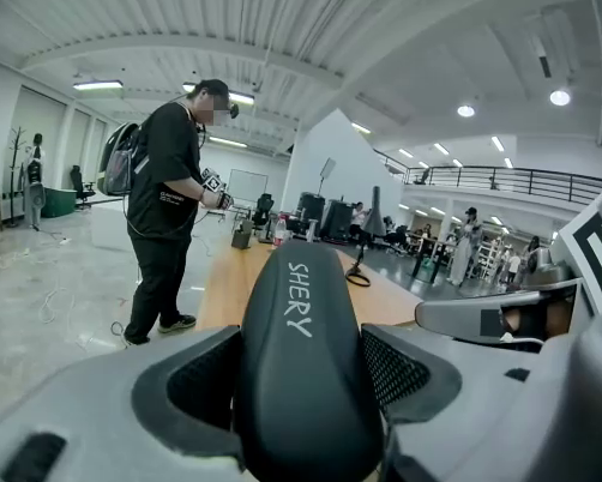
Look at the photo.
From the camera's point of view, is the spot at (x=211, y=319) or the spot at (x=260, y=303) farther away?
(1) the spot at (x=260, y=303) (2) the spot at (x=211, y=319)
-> 2
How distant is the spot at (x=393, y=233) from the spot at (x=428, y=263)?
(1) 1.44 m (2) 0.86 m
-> 1
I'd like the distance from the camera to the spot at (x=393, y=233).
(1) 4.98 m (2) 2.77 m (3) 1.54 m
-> 1
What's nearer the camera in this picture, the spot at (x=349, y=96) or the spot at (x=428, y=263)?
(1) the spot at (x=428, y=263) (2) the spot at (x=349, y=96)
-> 2
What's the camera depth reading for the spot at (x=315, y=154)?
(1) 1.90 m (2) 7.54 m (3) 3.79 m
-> 3
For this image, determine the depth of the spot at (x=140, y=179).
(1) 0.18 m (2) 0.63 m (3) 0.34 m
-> 2
